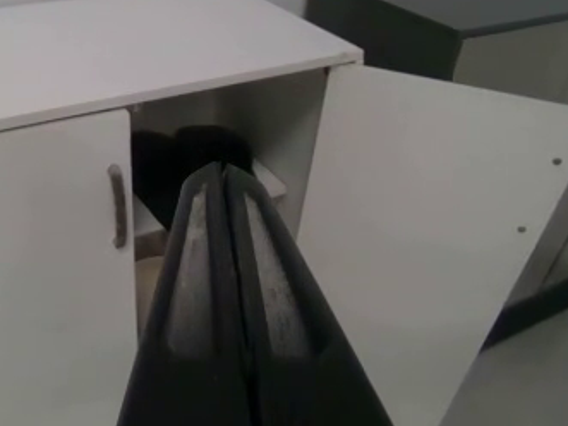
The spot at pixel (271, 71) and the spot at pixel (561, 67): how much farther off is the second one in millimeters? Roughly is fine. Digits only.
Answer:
285
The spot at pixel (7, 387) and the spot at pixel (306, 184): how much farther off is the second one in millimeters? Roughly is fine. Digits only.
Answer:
150
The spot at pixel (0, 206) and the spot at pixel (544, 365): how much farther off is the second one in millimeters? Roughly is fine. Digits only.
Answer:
830
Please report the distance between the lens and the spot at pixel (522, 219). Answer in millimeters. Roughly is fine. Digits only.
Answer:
575
